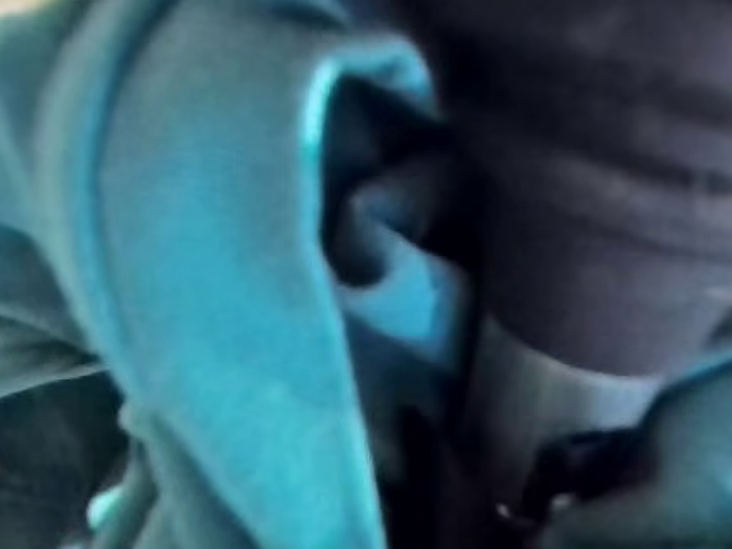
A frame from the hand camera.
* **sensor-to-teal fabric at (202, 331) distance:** 5.9 centimetres
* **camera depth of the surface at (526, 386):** 6.3 centimetres
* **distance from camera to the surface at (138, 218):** 5.9 centimetres
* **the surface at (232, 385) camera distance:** 6.0 centimetres
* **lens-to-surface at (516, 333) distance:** 6.2 centimetres
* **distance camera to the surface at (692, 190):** 5.0 centimetres
